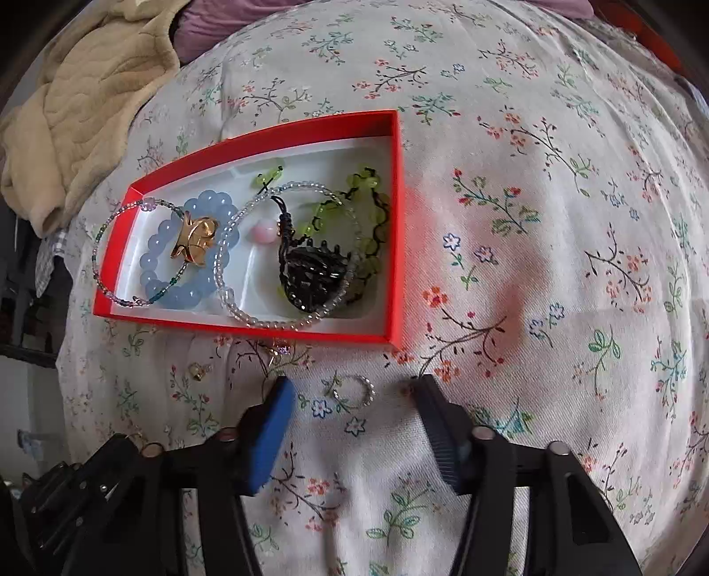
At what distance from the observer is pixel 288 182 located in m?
0.114

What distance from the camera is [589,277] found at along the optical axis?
103mm

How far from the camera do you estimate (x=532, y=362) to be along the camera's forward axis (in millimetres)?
104

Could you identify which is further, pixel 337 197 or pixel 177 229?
pixel 177 229

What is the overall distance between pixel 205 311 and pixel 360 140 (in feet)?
0.335

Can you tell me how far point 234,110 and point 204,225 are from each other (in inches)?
6.09

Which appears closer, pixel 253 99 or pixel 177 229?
pixel 177 229

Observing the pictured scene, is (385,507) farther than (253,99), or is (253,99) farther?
(253,99)

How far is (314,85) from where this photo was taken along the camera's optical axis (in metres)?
0.166

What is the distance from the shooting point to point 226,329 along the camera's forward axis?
0.087 metres

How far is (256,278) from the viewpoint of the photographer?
11.1cm

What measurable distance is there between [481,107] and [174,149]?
289mm

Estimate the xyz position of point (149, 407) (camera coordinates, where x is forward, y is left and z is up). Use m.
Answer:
(0.150, 0.152, -0.070)

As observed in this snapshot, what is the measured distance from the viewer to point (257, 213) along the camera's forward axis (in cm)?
11.5

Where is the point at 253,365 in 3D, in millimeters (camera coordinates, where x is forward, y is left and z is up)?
(138, 55, -29)

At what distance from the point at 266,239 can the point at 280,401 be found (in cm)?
6.8

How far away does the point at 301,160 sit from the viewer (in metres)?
0.112
